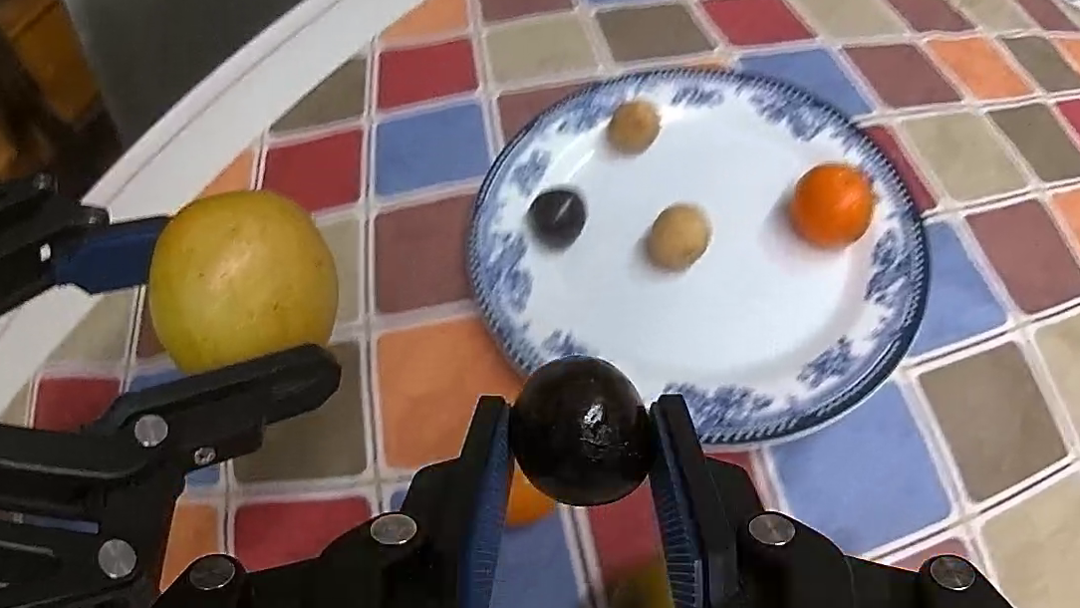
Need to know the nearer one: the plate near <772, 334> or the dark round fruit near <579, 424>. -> the dark round fruit
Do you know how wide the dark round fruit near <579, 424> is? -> 25 millimetres
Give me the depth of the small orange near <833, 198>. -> 263 millimetres
